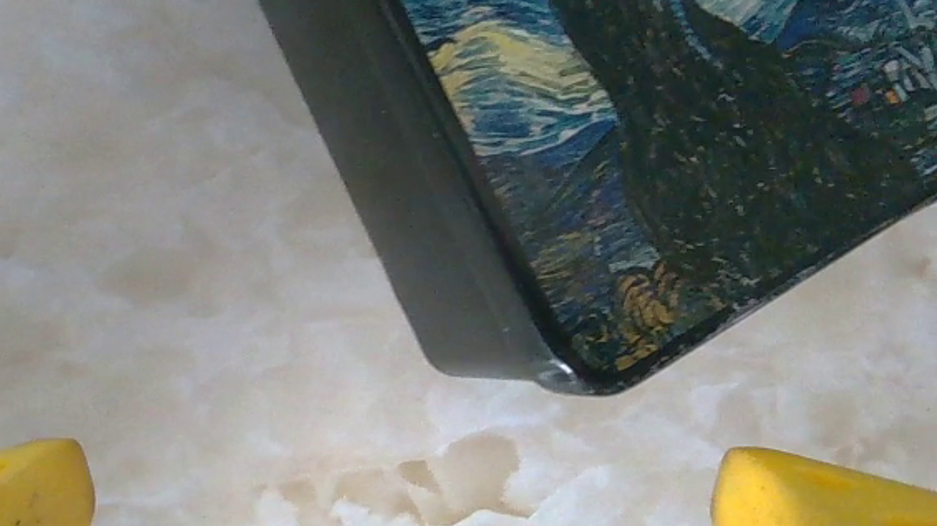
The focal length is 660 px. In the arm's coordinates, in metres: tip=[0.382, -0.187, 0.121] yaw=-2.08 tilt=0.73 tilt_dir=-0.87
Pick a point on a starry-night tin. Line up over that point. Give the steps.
Starry-night tin: pixel (616, 75)
Going straight down, the gripper lands at: (292, 427)
Gap right in the image ≈ 0.054 m
Gap up in the image ≈ 0.079 m
Image right, in the arm's axes = (cos(yaw), sin(yaw)) = (cos(-2.08), sin(-2.08)) = (-0.487, -0.873)
Image up, in the arm's axes = (-sin(yaw), cos(yaw)) = (0.873, -0.487)
Move = gap right × image right + gap up × image up = 0.054 × (-0.487, -0.873) + 0.079 × (0.873, -0.487) = (0.043, -0.086) m
Goal = tip + move = (0.382, -0.187) + (0.043, -0.086) = (0.425, -0.273) m
Distance to move = √(0.043² + (-0.086)²) = 0.096 m
Lined up to begin with (within 0.02 m)? 0.096 ≥ 0.02, so no
